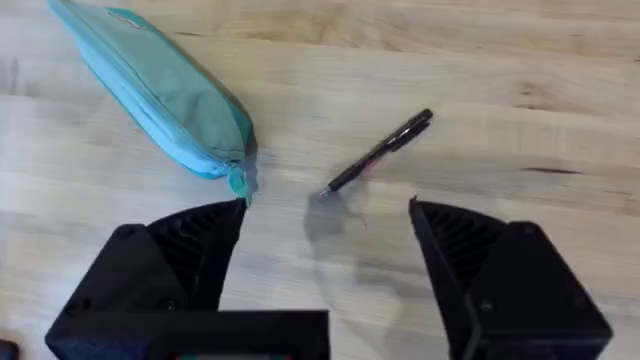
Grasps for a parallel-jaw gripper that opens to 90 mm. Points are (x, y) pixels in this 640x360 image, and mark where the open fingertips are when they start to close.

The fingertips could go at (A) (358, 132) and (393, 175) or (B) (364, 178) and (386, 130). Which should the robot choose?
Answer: A

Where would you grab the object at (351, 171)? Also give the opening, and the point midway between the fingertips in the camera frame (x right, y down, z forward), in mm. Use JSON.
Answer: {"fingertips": [[367, 139], [388, 166]], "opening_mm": 35, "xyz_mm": [56, -22, 377]}

